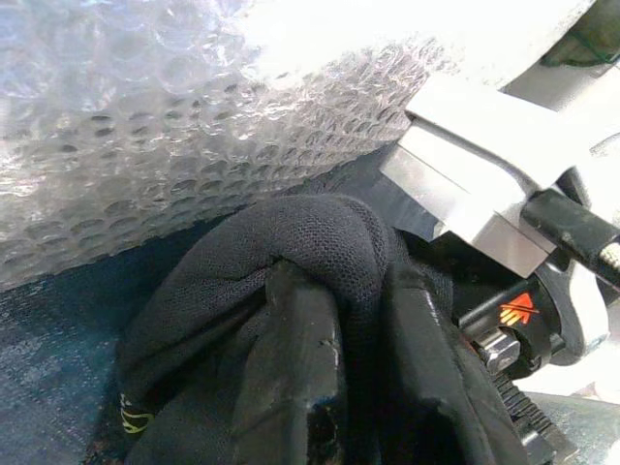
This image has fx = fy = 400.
Q: camera distance: the spot at pixel <67, 255> less than the spot at pixel <28, 38>? Answer yes or no.
A: no
Q: camera distance: the spot at pixel <170, 288> less than the spot at pixel <109, 25>? Answer yes or no.
A: no
Q: camera distance: the spot at pixel <264, 130> less than the spot at pixel <205, 30>? Answer yes or no.
A: no
Q: What distance separates the spot at pixel <193, 283> from the camera? No need to be exact.
A: 11 cm
